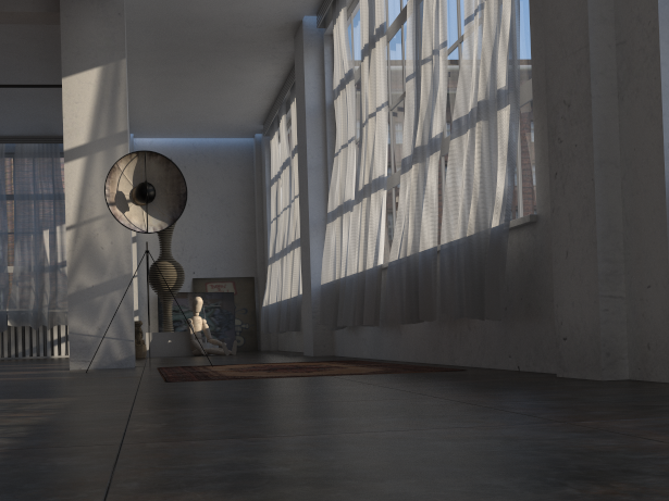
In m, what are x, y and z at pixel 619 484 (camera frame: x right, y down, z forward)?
(0.43, 0.35, 1.46)

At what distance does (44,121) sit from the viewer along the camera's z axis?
1607 centimetres

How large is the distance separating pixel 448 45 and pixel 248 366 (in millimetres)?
2936

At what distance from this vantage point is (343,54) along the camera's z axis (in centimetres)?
1021

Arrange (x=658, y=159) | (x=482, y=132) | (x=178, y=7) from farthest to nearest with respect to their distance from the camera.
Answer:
(x=178, y=7) > (x=482, y=132) > (x=658, y=159)

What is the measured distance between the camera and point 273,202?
16260 mm

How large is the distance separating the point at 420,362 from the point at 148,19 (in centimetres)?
585

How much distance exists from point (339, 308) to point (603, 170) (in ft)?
18.6

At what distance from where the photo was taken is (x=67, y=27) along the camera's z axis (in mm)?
8966

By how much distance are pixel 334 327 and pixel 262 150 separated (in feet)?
26.6

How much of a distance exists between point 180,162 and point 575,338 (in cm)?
1416

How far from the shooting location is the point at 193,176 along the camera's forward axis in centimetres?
1797

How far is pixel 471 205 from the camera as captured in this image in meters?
5.72

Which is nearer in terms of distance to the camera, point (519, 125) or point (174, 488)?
point (174, 488)

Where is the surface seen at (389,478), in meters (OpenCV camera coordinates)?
(0.09, 0.38, 1.57)

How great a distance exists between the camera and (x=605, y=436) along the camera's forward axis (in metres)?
2.10

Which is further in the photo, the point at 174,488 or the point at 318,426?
the point at 318,426

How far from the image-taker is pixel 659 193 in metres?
4.05

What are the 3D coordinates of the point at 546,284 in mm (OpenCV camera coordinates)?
(1130, 183, 5187)

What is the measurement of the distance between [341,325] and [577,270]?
5.34 metres

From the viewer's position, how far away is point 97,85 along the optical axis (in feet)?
29.4

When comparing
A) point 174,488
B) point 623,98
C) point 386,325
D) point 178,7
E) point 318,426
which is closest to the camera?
point 174,488

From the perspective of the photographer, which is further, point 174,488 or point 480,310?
point 480,310
